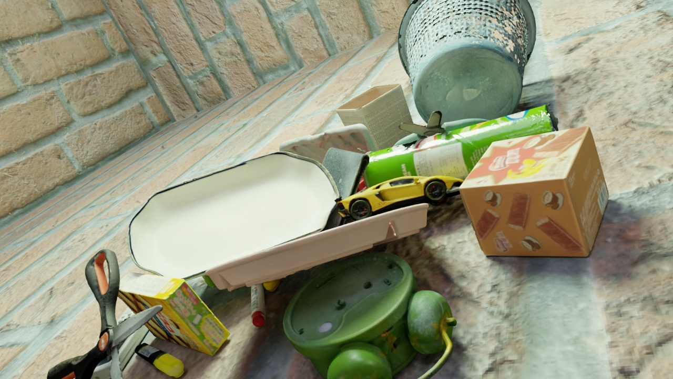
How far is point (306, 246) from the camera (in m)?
0.472
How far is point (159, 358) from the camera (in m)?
0.533
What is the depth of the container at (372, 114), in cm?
79.0
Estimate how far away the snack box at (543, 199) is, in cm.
44.3
